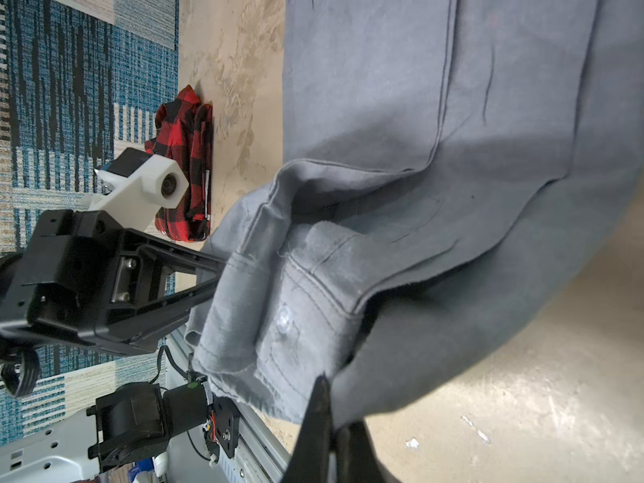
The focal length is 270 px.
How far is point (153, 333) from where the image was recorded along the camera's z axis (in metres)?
0.184

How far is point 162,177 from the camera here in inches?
8.77

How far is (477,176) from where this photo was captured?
136mm

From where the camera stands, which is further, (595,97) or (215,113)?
(215,113)

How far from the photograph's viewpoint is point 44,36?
50.4cm

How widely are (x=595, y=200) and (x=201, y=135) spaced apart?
0.455 m

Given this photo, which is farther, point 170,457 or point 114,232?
point 170,457

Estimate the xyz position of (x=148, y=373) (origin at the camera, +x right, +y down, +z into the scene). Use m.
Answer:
(-0.434, 0.310, 0.698)

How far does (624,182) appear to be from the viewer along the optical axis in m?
0.102

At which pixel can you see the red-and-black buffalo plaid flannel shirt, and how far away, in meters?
[183,138], 0.430 meters

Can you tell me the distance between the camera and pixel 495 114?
0.130m

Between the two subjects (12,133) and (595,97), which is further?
(12,133)

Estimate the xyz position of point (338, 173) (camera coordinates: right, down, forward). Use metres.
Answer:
(0.009, -0.034, 0.144)

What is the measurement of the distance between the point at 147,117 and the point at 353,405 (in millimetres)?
741

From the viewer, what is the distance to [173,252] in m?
0.193

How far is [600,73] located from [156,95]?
75.5 centimetres

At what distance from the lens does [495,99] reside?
13.0 centimetres

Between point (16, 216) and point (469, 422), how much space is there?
2.467ft
